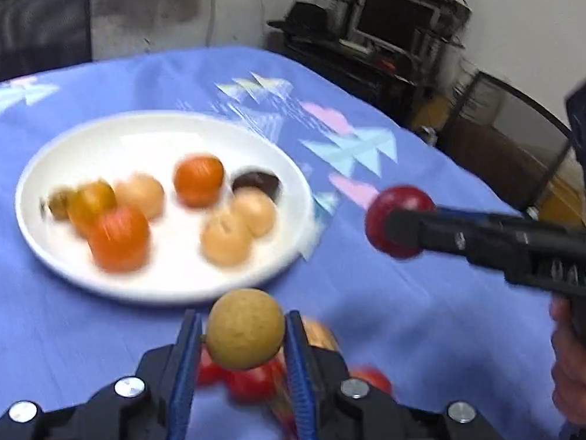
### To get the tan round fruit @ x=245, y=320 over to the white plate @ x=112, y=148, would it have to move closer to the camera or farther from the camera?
farther

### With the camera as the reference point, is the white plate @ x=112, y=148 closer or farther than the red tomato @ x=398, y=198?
farther

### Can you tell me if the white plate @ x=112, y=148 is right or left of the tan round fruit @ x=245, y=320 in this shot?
left

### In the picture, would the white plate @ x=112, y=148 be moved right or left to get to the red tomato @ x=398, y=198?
right

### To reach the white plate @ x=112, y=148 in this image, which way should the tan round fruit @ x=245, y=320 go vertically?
up

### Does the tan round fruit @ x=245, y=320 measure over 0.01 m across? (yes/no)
yes

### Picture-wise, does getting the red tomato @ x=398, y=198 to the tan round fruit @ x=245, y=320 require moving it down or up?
down

